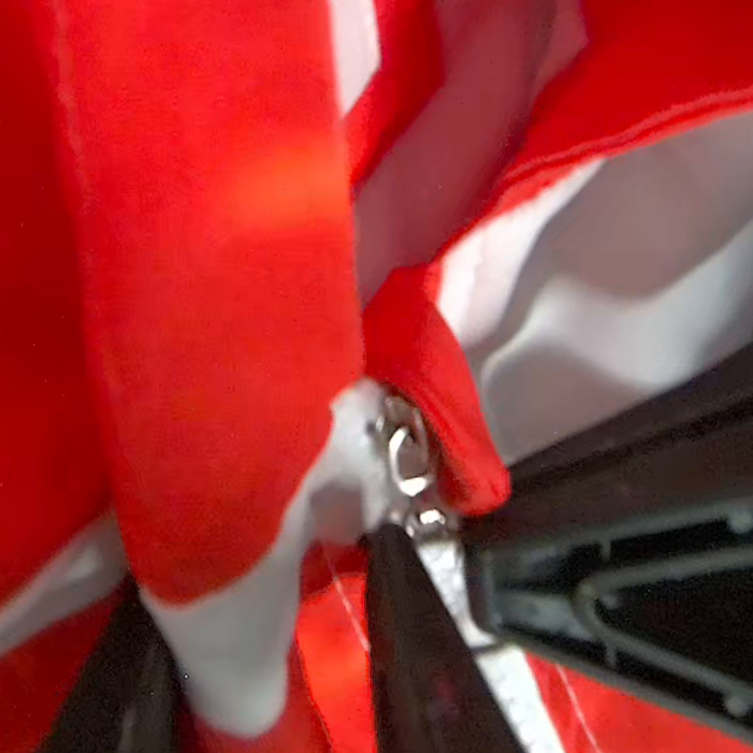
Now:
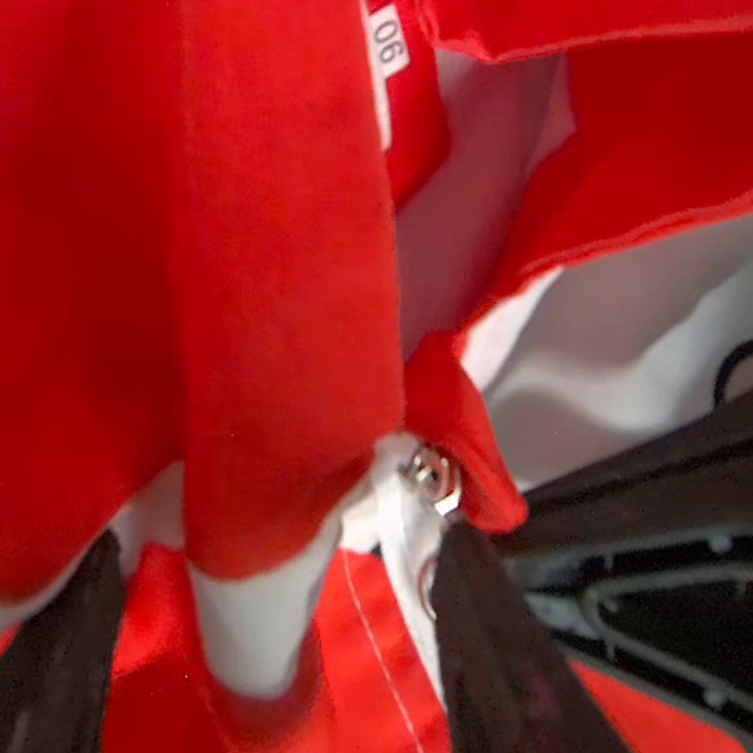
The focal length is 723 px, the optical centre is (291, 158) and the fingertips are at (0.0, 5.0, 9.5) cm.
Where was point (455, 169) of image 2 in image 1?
[450, 99]
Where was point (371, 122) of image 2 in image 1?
[318, 9]
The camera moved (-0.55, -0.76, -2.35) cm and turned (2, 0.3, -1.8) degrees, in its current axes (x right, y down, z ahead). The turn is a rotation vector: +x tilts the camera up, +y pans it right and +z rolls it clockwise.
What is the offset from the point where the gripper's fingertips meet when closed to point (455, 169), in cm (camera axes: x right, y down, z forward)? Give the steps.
Same point in image 1: (450, 99)
Lens distortion: small, but non-square pixels can throw off triangulation
Estimated depth ≈ 11.4 cm
Right of the camera = (x - centre x) * depth / focal length = (455 - 291) * 11.4 / 723 = 2.6 cm
Down from the camera = (y - centre y) * depth / focal length = (169 - 158) * 11.4 / 723 = 0.2 cm
Offset = (right, down, depth) - fingertips = (2.6, 0.2, 11.4) - (0.0, 5.0, 9.5) = (2.6, -4.8, 1.9) cm
Between the fingers? no
